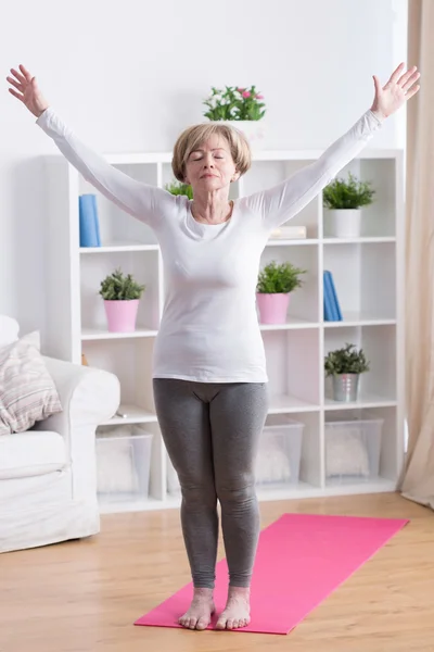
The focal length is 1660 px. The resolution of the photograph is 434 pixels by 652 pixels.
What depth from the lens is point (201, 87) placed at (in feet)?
22.4

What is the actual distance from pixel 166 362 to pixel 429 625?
1.02m

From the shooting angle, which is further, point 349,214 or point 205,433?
point 349,214

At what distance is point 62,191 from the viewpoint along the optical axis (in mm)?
6374

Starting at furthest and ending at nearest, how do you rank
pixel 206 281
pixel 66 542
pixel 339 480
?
1. pixel 339 480
2. pixel 66 542
3. pixel 206 281

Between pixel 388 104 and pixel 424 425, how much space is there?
104 inches

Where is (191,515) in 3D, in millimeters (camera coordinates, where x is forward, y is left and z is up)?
(4434, 68, -505)

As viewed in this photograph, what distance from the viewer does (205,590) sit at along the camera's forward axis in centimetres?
450

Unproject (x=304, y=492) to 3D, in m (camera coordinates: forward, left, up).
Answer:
(6.74, -0.35, -0.67)

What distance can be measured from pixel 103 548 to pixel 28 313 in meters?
1.35

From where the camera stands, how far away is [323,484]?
6.76 m

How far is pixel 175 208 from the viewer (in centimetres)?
431

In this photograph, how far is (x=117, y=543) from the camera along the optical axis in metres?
5.75

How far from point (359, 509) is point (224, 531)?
206 cm

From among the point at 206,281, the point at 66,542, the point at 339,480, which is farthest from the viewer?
the point at 339,480

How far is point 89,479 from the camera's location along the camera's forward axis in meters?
5.86

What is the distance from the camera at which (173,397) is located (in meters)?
4.29

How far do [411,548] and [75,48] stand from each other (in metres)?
2.44

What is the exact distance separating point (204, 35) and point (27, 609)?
295cm

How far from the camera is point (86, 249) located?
631 cm

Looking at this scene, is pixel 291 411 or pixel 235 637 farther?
pixel 291 411

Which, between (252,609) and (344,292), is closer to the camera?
(252,609)

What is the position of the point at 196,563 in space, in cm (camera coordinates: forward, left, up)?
(446, 5, -64)
